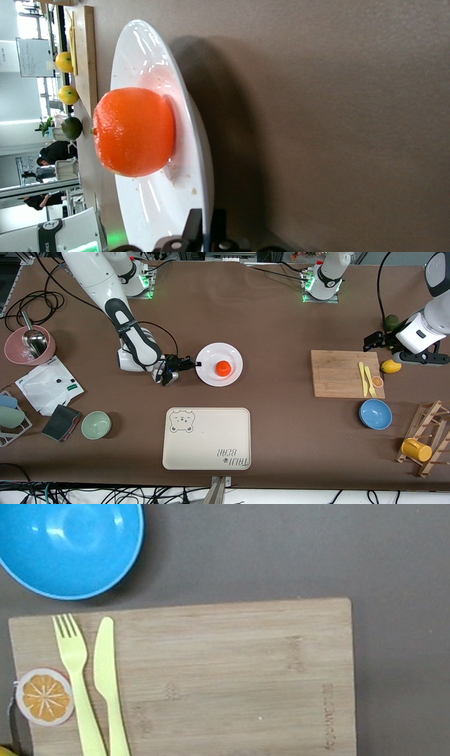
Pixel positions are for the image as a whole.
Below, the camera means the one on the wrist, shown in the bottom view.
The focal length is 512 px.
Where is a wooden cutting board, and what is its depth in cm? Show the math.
Position in the image: (230, 718)
Edge pixels: (30, 730), (354, 711)
Apparent span = sqrt((354 - 30)^2 + (730 - 711)^2) = 325 px
Actual span: about 32.4 cm
Distance = focal length * actual span / apparent span = 512 * 32.4 / 325 = 51.0 cm
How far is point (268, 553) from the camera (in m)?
0.492
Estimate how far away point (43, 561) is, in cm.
45.9
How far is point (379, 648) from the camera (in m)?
0.512
